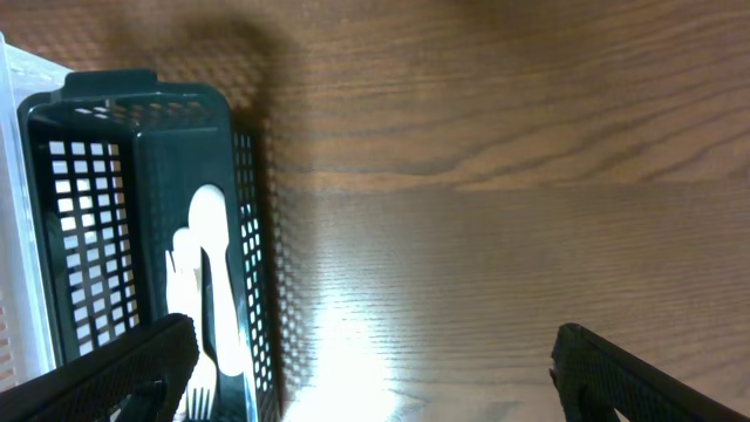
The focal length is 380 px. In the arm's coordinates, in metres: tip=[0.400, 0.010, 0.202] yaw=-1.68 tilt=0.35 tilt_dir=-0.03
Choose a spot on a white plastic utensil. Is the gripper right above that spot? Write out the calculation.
White plastic utensil: pixel (206, 215)
Where the gripper would land: (380, 230)
Gap right in the picture ≈ -0.137 m
Gap up in the picture ≈ 0.012 m
Picture right, in the arm's axes = (cos(yaw), sin(yaw)) = (cos(-1.68), sin(-1.68)) = (-0.109, -0.994)
Picture up, in the arm's axes = (-sin(yaw), cos(yaw)) = (0.994, -0.109)
Move = gap right × picture right + gap up × picture up = -0.137 × (-0.109, -0.994) + 0.012 × (0.994, -0.109) = (0.027, 0.135) m
Goal = tip + move = (0.400, 0.010) + (0.027, 0.135) = (0.427, 0.145) m
Distance to move = √(0.027² + 0.135²) = 0.138 m
Lined up (within 0.02 m)? 0.138 ≥ 0.02, so no
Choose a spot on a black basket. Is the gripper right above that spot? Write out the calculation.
Black basket: pixel (131, 140)
Where the gripper would land: (380, 230)
Gap right in the picture ≈ -0.196 m
Gap up in the picture ≈ 0.071 m
Picture right, in the arm's axes = (cos(yaw), sin(yaw)) = (cos(-1.68), sin(-1.68)) = (-0.109, -0.994)
Picture up, in the arm's axes = (-sin(yaw), cos(yaw)) = (0.994, -0.109)
Move = gap right × picture right + gap up × picture up = -0.196 × (-0.109, -0.994) + 0.071 × (0.994, -0.109) = (0.092, 0.187) m
Goal = tip + move = (0.400, 0.010) + (0.092, 0.187) = (0.492, 0.197) m
Distance to move = √(0.092² + 0.187²) = 0.208 m
Lined up (within 0.02 m)? 0.208 ≥ 0.02, so no
